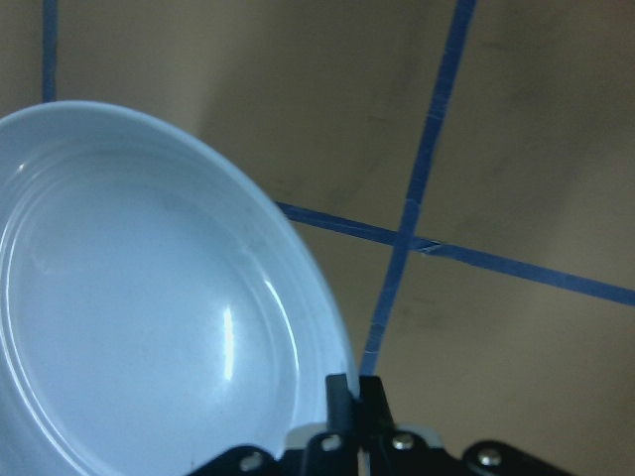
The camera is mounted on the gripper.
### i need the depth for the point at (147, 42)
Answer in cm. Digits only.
28.0

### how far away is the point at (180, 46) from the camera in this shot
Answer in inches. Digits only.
10.9

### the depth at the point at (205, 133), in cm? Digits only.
29.1

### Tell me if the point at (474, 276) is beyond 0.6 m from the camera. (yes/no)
no

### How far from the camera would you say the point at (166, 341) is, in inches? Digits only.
7.4

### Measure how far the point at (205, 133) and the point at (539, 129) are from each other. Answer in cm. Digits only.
19.7

